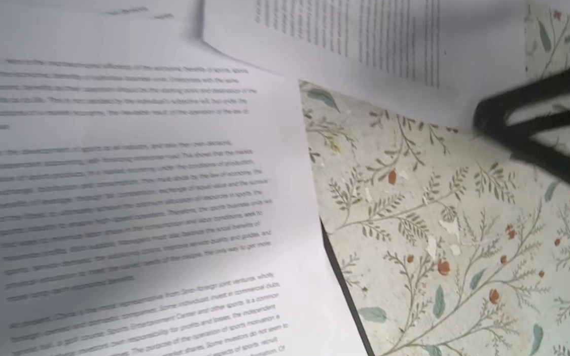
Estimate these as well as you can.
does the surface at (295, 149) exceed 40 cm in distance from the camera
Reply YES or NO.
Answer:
NO
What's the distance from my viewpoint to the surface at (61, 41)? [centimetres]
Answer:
Depth: 20.3 cm.
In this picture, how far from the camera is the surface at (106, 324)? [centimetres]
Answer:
I'd say 18.1 cm.
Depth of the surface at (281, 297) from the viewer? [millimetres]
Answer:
Close to 216 mm.
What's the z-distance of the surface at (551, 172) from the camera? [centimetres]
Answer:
Around 14.7 cm.
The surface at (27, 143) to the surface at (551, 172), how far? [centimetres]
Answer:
Around 25.6 cm, point to point.
